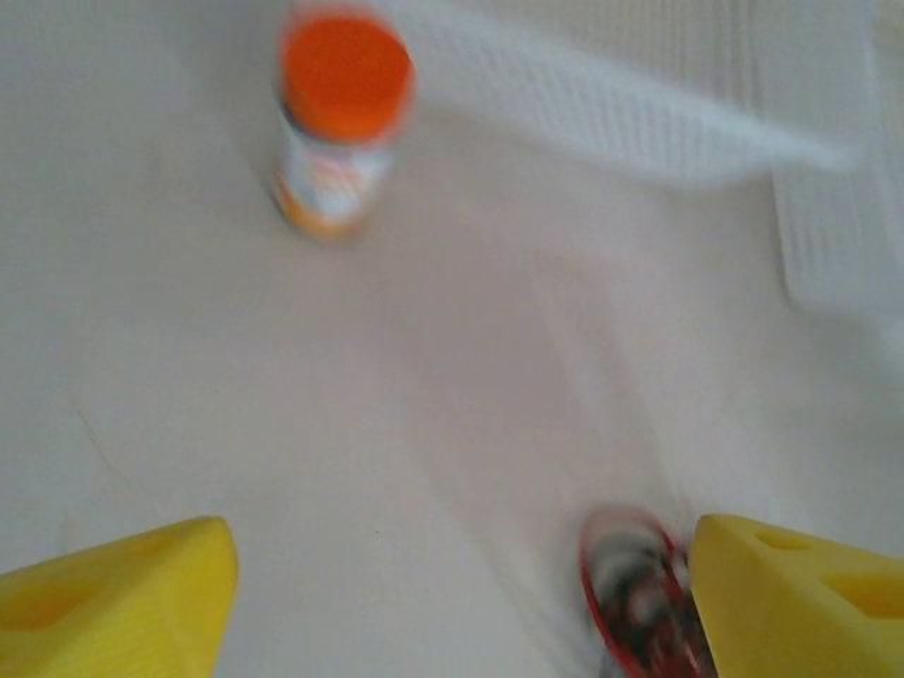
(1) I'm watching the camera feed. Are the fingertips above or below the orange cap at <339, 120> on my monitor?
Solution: Below.
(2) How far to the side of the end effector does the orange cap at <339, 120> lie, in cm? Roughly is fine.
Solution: Left 5 cm.
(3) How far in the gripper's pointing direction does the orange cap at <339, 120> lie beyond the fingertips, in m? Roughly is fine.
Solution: 0.15 m.
